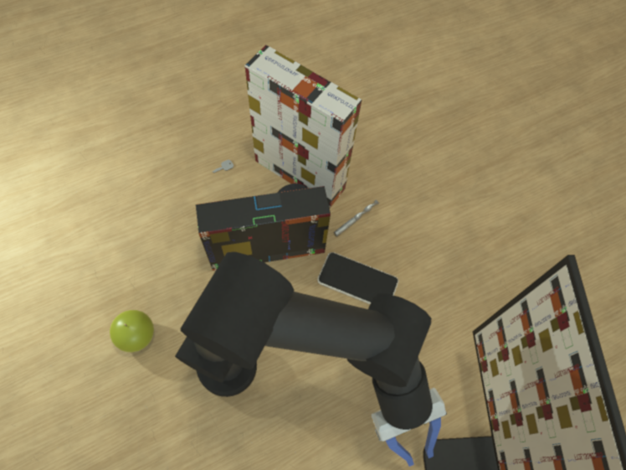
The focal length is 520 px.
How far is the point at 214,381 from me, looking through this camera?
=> 35.2 inches, roughly.
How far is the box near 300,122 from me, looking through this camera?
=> 35.2 inches, roughly.
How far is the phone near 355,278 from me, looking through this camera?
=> 39.8 inches, roughly.
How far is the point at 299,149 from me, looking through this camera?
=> 38.1 inches, roughly.
